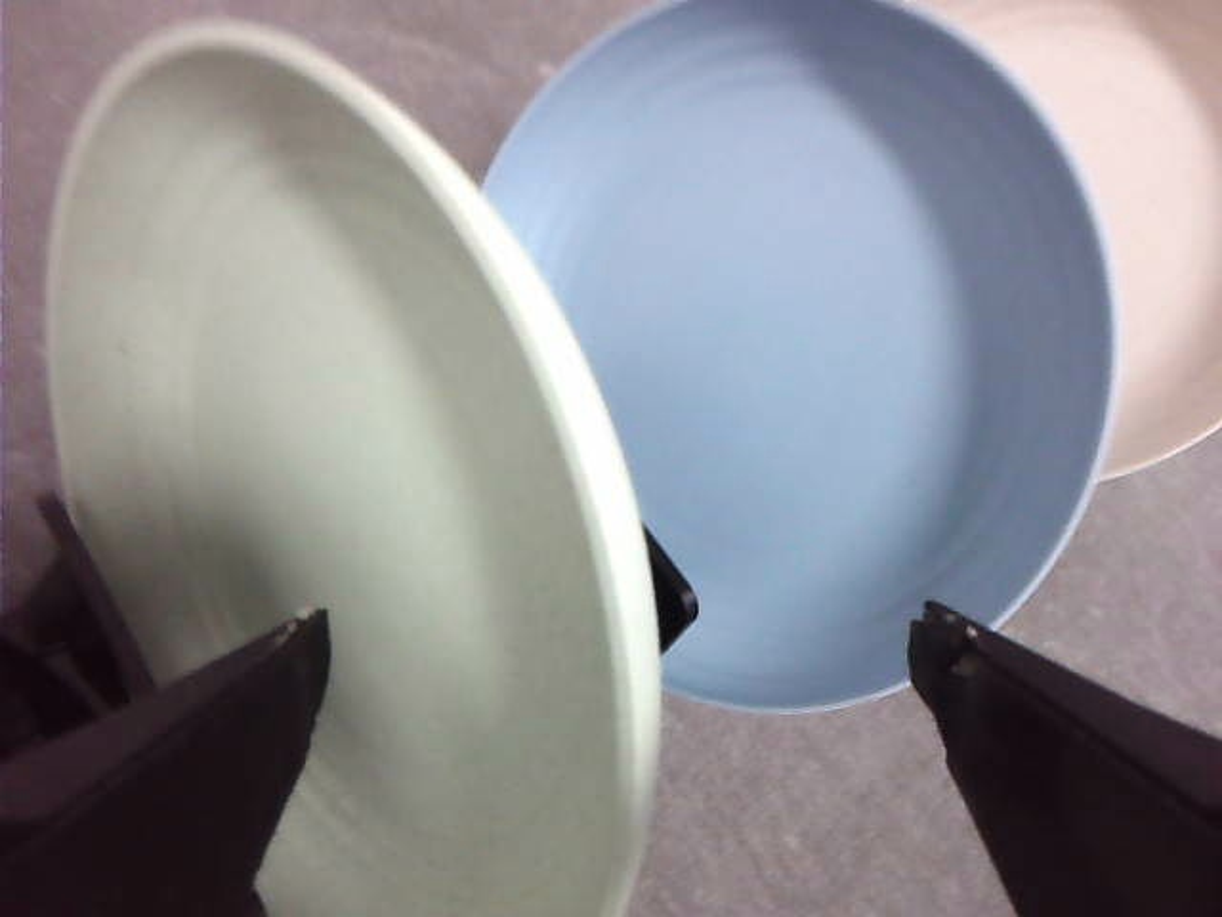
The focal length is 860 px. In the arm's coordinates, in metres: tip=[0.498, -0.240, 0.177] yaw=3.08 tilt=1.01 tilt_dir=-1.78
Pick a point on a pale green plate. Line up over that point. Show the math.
Pale green plate: pixel (289, 459)
Going straight down, the gripper lands at: (624, 635)
Error right in the image: about -0.066 m
Error up in the image: about 0.062 m
Image right, in the arm's axes = (cos(yaw), sin(yaw)) = (cos(3.08), sin(3.08)) = (-0.998, 0.062)
Image up, in the arm's axes = (-sin(yaw), cos(yaw)) = (-0.062, -0.998)
Move = error right * image right + error up * image up = -0.066 * (-0.998, 0.062) + 0.062 * (-0.062, -0.998) = (0.062, -0.066) m
Goal = tip + move = (0.498, -0.240) + (0.062, -0.066) = (0.560, -0.306) m
Distance to move = sqrt(0.062^2 + (-0.066)^2) = 0.091 m
Lined up to begin with (within 0.02 m)? 0.091 >= 0.02, so no
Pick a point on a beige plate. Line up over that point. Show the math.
Beige plate: pixel (1146, 191)
Going straight down, the gripper lands at: (624, 635)
Error right in the image: about 0.207 m
Error up in the image: about 0.214 m
Image right, in the arm's axes = (cos(yaw), sin(yaw)) = (cos(3.08), sin(3.08)) = (-0.998, 0.062)
Image up, in the arm's axes = (-sin(yaw), cos(yaw)) = (-0.062, -0.998)
Move = error right * image right + error up * image up = 0.207 * (-0.998, 0.062) + 0.214 * (-0.062, -0.998) = (-0.220, -0.201) m
Goal = tip + move = (0.498, -0.240) + (-0.220, -0.201) = (0.278, -0.441) m
Distance to move = sqrt((-0.220)^2 + (-0.201)^2) = 0.298 m
Lined up to begin with (within 0.02 m)? 0.298 >= 0.02, so no
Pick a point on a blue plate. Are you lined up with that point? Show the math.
Blue plate: pixel (860, 344)
Going straight down, the gripper lands at: (624, 635)
Error right in the image: about 0.076 m
Error up in the image: about 0.112 m
Image right, in the arm's axes = (cos(yaw), sin(yaw)) = (cos(3.08), sin(3.08)) = (-0.998, 0.062)
Image up, in the arm's axes = (-sin(yaw), cos(yaw)) = (-0.062, -0.998)
Move = error right * image right + error up * image up = 0.076 * (-0.998, 0.062) + 0.112 * (-0.062, -0.998) = (-0.083, -0.107) m
Goal = tip + move = (0.498, -0.240) + (-0.083, -0.107) = (0.415, -0.347) m
Distance to move = sqrt((-0.083)^2 + (-0.107)^2) = 0.135 m
Lined up (within 0.02 m)? 0.135 >= 0.02, so no
